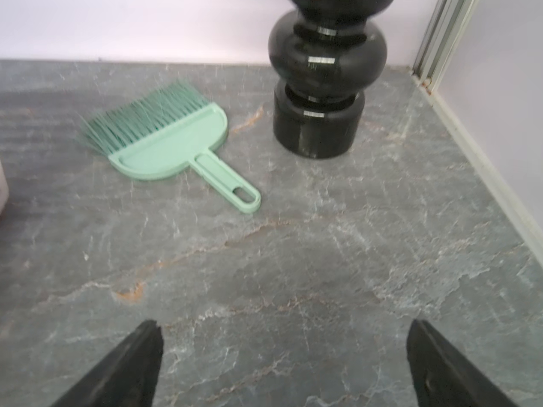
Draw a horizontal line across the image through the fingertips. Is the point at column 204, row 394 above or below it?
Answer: The point at column 204, row 394 appears below the fingertips in the image.
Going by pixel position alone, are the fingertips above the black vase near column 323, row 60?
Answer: No.
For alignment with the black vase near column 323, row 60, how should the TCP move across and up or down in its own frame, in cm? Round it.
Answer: You'd move 3 centimeters right and 6 centimeters up.
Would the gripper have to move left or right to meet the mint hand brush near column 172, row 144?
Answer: Left, judging by the image.
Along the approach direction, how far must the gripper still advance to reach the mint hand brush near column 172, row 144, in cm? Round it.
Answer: Roughly 20 centimeters ahead of the tips.
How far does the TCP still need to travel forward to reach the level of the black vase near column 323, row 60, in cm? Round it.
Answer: Estimated 17 centimeters.
